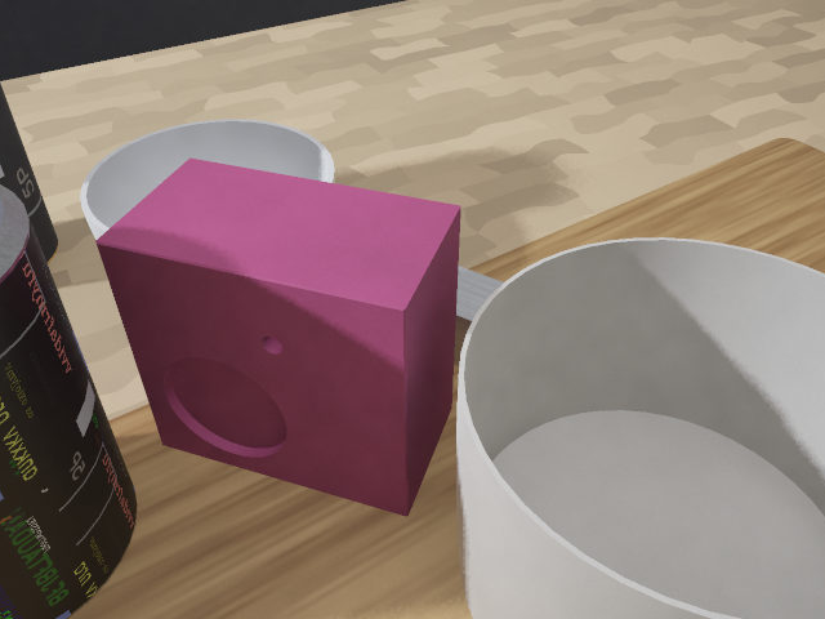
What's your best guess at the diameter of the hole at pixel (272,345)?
0.6 centimetres

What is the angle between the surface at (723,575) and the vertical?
90 degrees

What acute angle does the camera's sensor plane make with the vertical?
40 degrees

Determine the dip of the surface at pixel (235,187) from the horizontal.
0 degrees

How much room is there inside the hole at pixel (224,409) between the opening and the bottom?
0.4 centimetres

